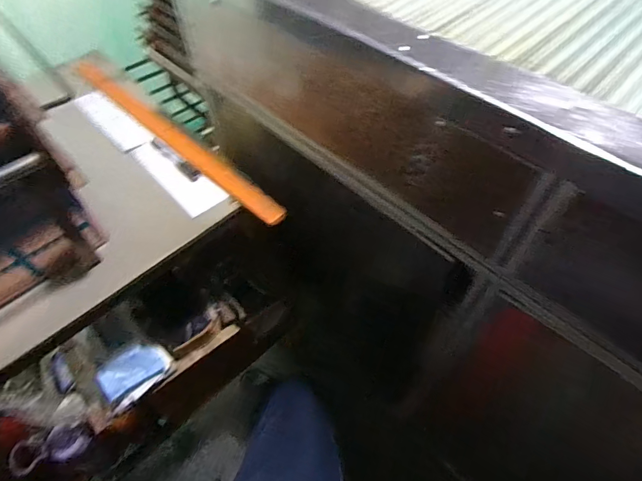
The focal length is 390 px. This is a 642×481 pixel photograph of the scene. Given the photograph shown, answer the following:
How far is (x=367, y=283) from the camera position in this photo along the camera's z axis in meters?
1.002

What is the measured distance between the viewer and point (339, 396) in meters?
1.037

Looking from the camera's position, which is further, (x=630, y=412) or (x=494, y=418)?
(x=494, y=418)

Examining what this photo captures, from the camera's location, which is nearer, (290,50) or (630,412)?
(290,50)

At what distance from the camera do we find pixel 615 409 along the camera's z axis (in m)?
0.701

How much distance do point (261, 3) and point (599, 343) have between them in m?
0.513

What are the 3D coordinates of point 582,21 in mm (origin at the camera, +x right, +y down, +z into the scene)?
(265, -221, 396)

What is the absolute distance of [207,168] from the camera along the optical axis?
62.5 cm

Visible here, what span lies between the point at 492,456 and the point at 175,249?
2.662 feet

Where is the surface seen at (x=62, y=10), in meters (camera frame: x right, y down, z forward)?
(-0.858, -0.763, 1.299)

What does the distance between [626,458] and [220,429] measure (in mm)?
914

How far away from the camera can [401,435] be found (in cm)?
98.8

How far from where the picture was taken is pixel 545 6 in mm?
417

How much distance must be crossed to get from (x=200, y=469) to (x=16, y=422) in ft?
1.578

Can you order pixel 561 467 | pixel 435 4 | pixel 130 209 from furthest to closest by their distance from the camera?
pixel 561 467
pixel 130 209
pixel 435 4

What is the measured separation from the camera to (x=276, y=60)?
501mm

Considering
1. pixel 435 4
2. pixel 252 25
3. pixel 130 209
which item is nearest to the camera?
pixel 435 4

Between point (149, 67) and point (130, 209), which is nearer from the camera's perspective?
point (130, 209)

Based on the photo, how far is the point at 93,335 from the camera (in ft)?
2.026

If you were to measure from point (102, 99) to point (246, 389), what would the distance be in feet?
2.679

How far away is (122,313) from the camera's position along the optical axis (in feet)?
2.123

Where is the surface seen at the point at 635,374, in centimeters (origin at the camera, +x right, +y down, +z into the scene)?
(30.0, 12.7, 37.2)

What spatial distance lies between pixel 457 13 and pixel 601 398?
0.724 m
